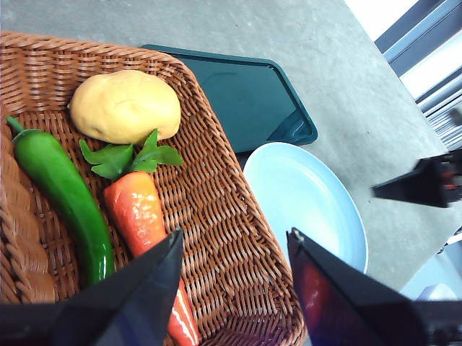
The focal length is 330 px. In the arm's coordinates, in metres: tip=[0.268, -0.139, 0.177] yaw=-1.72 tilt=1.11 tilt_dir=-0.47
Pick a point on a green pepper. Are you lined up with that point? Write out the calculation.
Green pepper: at (61, 195)
Going straight down, the gripper lands at: (119, 327)
Error right in the picture ≈ -0.067 m
Error up in the picture ≈ 0.071 m
Picture right, in the arm's axes = (cos(yaw), sin(yaw)) = (cos(-1.72), sin(-1.72)) = (-0.149, -0.989)
Picture up, in the arm's axes = (-sin(yaw), cos(yaw)) = (0.989, -0.149)
Move = error right × picture right + error up × picture up = -0.067 × (-0.149, -0.989) + 0.071 × (0.989, -0.149) = (0.080, 0.056) m
Goal = tip + move = (0.268, -0.139) + (0.080, 0.056) = (0.348, -0.083) m
Length of the move = √(0.080² + 0.056²) = 0.098 m
Lined up (within 0.02 m)? 0.098 ≥ 0.02, so no
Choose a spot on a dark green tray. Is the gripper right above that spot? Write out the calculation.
Dark green tray: at (253, 94)
Going straight down, the gripper lands at: (119, 327)
Error right in the picture ≈ 0.124 m
Error up in the picture ≈ 0.333 m
Picture right, in the arm's axes = (cos(yaw), sin(yaw)) = (cos(-1.72), sin(-1.72)) = (-0.149, -0.989)
Picture up, in the arm's axes = (-sin(yaw), cos(yaw)) = (0.989, -0.149)
Move = error right × picture right + error up × picture up = 0.124 × (-0.149, -0.989) + 0.333 × (0.989, -0.149) = (0.311, -0.172) m
Goal = tip + move = (0.268, -0.139) + (0.311, -0.172) = (0.579, -0.311) m
Length of the move = √(0.311² + (-0.172)²) = 0.355 m
Lined up (within 0.02 m)? 0.355 ≥ 0.02, so no
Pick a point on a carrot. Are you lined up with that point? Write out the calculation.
Carrot: at (141, 217)
Going straight down, the gripper lands at: (119, 327)
Error right in the picture ≈ -0.011 m, ignoring height (the point only appears right of the landing spot because of the viewpoint)
Error up in the picture ≈ 0.068 m
Picture right, in the arm's axes = (cos(yaw), sin(yaw)) = (cos(-1.72), sin(-1.72)) = (-0.149, -0.989)
Picture up, in the arm's axes = (-sin(yaw), cos(yaw)) = (0.989, -0.149)
Move = error right × picture right + error up × picture up = -0.011 × (-0.149, -0.989) + 0.068 × (0.989, -0.149) = (0.069, 0.001) m
Goal = tip + move = (0.268, -0.139) + (0.069, 0.001) = (0.337, -0.138) m
Length of the move = √(0.069² + 0.001²) = 0.069 m
Lined up (within 0.02 m)? 0.069 ≥ 0.02, so no
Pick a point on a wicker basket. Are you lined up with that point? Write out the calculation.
Wicker basket: at (217, 209)
Going straight down, the gripper lands at: (119, 327)
Error right in the picture ≈ 0.060 m
Error up in the picture ≈ 0.102 m
Picture right, in the arm's axes = (cos(yaw), sin(yaw)) = (cos(-1.72), sin(-1.72)) = (-0.149, -0.989)
Picture up, in the arm's axes = (-sin(yaw), cos(yaw)) = (0.989, -0.149)
Move = error right × picture right + error up × picture up = 0.060 × (-0.149, -0.989) + 0.102 × (0.989, -0.149) = (0.092, -0.075) m
Goal = tip + move = (0.268, -0.139) + (0.092, -0.075) = (0.360, -0.214) m
Length of the move = √(0.092² + (-0.075)²) = 0.119 m
Lined up (within 0.02 m)? 0.119 ≥ 0.02, so no
